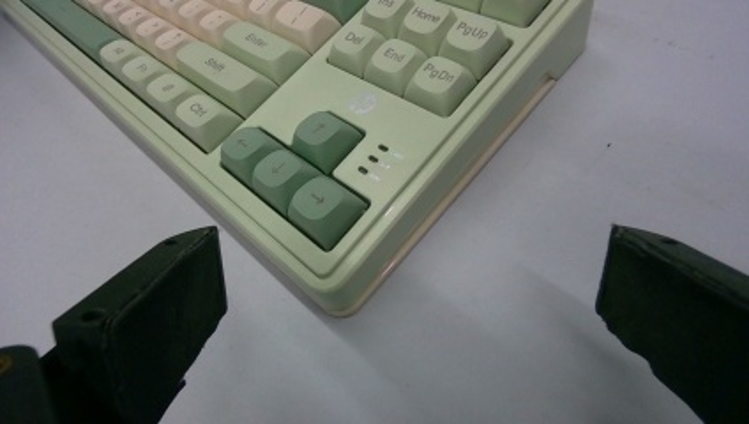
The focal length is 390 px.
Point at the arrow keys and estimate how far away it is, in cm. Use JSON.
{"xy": [292, 166], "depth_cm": 12.1}
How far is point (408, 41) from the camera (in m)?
0.137
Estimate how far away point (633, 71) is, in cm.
15.1
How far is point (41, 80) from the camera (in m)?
0.228
